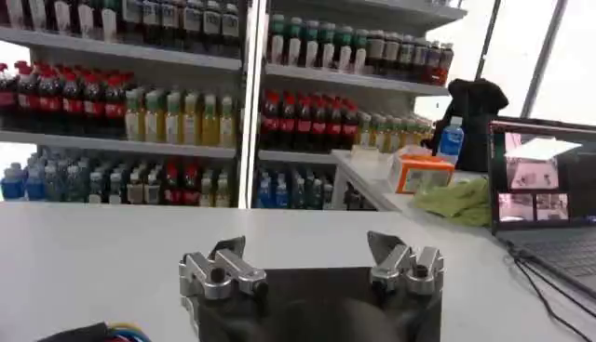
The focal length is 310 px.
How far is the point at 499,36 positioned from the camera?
6.574 feet

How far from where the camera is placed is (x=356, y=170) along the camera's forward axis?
0.977 metres

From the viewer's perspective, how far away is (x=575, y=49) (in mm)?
2138

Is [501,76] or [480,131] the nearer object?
[480,131]

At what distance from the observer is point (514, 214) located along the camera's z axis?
0.633 metres

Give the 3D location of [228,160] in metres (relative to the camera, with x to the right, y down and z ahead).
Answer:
(-0.357, -0.080, 1.507)

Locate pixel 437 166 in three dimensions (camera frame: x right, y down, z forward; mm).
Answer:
(351, -25, 796)

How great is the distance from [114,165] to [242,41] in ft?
2.599

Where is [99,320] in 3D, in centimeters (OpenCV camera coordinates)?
(-20.3, 14.4, 30.6)

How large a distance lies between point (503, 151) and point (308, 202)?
90.4cm

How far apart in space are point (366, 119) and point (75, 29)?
1187 mm

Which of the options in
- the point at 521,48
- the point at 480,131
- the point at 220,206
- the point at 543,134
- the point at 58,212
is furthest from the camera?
the point at 521,48

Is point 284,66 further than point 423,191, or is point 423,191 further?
point 284,66

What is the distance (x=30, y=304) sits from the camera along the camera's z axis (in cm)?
31.4

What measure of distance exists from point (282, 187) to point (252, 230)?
87.4cm

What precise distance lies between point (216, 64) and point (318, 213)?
2.818 feet

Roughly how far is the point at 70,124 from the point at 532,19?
269.9 cm

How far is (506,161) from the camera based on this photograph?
63.9 centimetres

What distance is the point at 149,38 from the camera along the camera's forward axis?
3.847ft

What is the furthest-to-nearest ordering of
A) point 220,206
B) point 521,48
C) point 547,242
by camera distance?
point 521,48 → point 220,206 → point 547,242

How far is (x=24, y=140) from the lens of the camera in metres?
1.130

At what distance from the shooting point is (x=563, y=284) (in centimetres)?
47.8

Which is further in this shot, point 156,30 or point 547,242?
point 156,30
